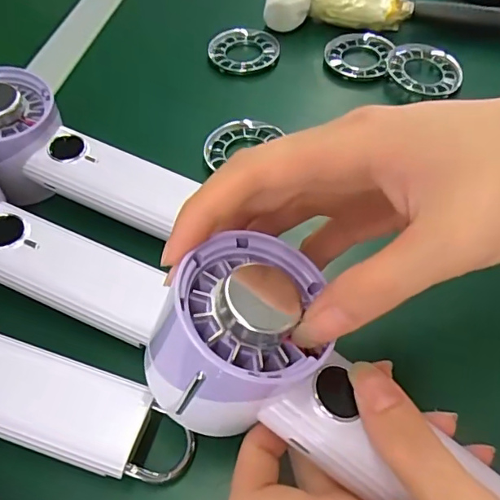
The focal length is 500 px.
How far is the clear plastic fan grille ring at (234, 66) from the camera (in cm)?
40.9
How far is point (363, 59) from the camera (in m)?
0.40
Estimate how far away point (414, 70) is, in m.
0.38
